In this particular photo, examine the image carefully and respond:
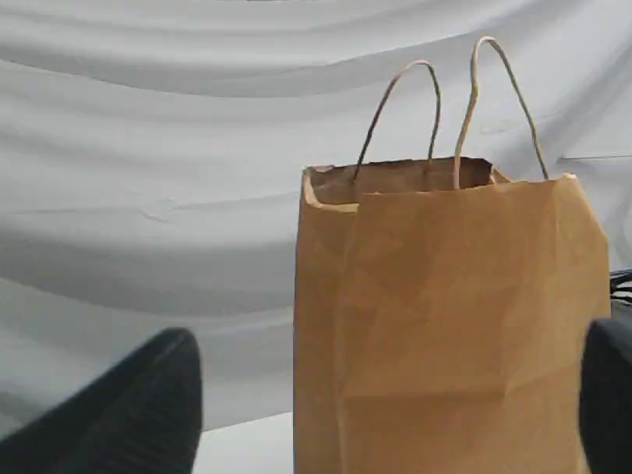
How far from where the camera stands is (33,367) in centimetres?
117.8

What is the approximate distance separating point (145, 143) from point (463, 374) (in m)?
0.876

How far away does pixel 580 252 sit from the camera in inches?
17.86

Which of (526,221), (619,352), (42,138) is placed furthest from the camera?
(42,138)

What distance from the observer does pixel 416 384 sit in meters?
0.431

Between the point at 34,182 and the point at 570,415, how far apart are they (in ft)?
2.977

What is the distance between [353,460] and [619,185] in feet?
4.675

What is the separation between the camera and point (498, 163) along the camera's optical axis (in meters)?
1.448

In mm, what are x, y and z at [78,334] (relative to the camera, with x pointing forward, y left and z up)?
(1211, 388, -158)

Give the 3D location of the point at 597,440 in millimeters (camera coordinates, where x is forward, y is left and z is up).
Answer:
(111, -45, -33)

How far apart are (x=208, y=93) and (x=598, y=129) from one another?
91.7cm

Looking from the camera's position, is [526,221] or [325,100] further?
[325,100]

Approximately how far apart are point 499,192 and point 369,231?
0.270 ft

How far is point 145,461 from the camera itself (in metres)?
0.100

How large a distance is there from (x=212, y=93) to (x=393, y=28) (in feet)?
1.204

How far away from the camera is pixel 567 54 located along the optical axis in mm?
1432

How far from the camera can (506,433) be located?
448 millimetres

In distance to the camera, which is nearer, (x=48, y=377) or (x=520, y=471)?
(x=520, y=471)

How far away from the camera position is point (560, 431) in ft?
1.533

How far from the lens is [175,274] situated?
1237 mm

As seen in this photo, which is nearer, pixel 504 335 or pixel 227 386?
pixel 504 335

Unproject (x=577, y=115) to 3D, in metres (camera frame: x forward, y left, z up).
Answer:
(1.513, -0.580, 0.269)

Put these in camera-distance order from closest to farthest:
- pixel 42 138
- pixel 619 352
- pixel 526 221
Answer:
pixel 619 352 < pixel 526 221 < pixel 42 138
